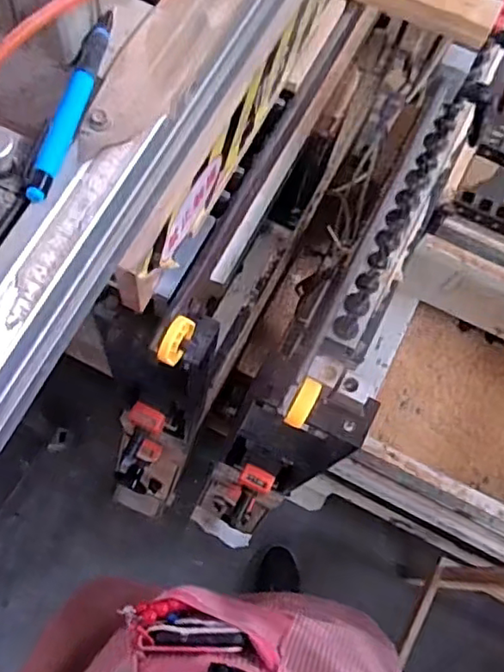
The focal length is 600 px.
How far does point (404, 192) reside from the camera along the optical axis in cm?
78.2

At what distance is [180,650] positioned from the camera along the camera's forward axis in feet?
1.513

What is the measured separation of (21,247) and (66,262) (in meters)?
0.025

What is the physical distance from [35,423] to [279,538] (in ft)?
2.009

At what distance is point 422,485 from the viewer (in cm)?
121.8

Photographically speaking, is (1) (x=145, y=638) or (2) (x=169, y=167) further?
(1) (x=145, y=638)

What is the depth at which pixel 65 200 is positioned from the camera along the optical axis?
0.318m

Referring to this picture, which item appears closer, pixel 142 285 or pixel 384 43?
pixel 142 285

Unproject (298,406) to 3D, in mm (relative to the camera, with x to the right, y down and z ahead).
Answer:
(42, 66, 557)

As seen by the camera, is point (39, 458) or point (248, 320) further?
point (39, 458)

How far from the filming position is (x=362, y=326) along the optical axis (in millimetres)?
717

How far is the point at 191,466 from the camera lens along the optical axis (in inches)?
52.12

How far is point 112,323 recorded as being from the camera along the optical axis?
26.27 inches

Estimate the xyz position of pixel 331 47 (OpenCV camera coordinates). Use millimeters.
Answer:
(86, -319, 713)

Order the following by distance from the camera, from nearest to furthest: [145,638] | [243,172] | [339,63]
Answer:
1. [145,638]
2. [243,172]
3. [339,63]

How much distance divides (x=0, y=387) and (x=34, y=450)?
41.78 inches

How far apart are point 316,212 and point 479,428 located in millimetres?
718

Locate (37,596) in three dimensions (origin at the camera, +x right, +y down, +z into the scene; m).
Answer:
(-0.494, 0.602, 1.304)

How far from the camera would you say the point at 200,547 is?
135.3cm

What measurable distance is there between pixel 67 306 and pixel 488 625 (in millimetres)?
1354

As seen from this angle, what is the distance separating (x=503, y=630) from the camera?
52.24 inches

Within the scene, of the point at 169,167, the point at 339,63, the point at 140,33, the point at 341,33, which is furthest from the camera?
the point at 339,63

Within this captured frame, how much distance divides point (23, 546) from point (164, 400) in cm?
67.4
